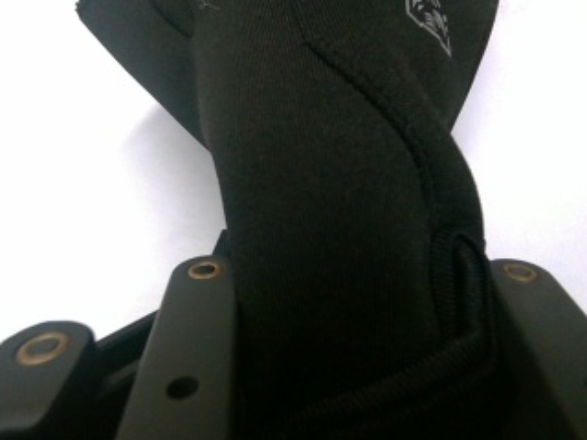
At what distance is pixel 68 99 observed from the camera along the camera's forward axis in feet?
0.508

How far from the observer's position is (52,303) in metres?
0.137

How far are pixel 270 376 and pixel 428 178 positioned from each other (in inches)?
1.78

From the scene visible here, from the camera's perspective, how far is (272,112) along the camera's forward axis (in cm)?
7.2

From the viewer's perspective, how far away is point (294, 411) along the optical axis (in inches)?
2.62

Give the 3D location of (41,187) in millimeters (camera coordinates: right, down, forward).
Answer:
(-90, -12, 147)

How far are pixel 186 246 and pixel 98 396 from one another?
0.253 feet

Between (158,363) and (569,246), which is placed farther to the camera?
(569,246)

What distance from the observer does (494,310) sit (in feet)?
0.232

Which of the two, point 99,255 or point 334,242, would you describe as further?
point 99,255

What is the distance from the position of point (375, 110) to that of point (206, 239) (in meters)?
0.084

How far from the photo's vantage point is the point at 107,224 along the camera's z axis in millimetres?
141

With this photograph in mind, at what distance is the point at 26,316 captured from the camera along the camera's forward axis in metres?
0.136

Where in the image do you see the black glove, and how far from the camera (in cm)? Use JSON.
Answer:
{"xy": [338, 165], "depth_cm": 6.9}

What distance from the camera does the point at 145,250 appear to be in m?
0.139

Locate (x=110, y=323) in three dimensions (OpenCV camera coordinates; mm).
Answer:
(-60, 34, 134)

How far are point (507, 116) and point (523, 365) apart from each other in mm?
113
